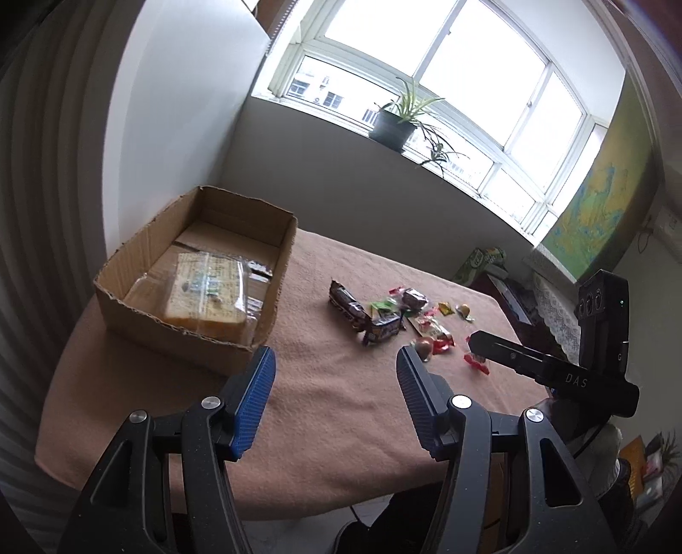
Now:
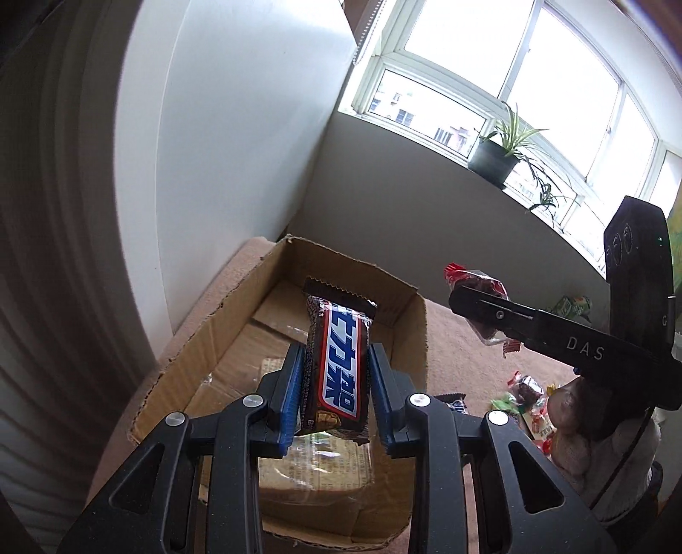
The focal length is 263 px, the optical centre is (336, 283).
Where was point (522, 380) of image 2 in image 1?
[406, 292]
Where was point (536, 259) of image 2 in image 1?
[441, 214]
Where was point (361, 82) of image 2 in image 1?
[278, 69]
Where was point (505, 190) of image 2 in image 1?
[403, 153]
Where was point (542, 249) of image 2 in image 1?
[446, 204]
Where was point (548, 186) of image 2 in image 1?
[439, 145]
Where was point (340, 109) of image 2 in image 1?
[253, 94]
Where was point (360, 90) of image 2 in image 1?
[278, 76]
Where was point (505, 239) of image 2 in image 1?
[407, 197]
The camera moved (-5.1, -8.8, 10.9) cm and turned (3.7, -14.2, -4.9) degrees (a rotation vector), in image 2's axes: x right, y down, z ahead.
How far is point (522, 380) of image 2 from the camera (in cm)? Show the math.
In image 1: (406, 292)
Lens distortion: too large to triangulate
Estimated depth ≈ 29.4 cm
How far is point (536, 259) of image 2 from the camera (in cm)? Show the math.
In image 1: (441, 214)
Lens distortion: too large to triangulate
Estimated depth ≈ 74.8 cm
